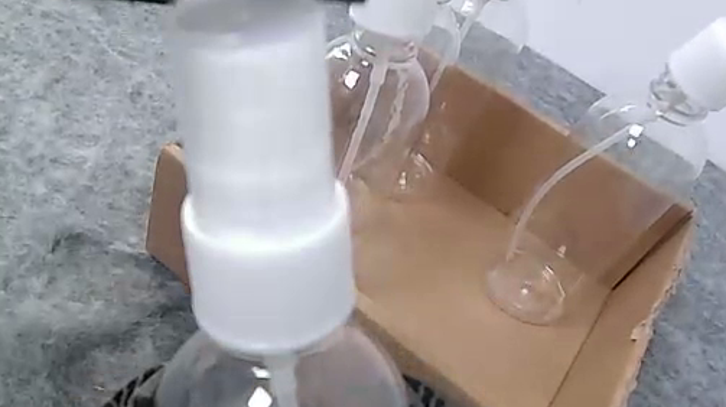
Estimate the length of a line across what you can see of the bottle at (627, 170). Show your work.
Real span ≈ 4.2 cm
Endpoints: (582, 120), (664, 211)
Span in pixels = √((664 − 582)² + (211 − 120)²) = 122 px
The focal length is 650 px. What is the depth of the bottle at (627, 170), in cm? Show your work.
Distance from the camera = focal length × real span / span in pixels = 650 × 4.2 / 122 = 22.4 cm
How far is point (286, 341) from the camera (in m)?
0.089
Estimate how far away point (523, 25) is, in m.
0.250
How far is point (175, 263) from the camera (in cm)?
23.9
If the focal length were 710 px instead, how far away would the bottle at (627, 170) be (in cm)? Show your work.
Distance from the camera = focal length × real span / span in pixels = 710 × 4.2 / 122 = 24.4 cm
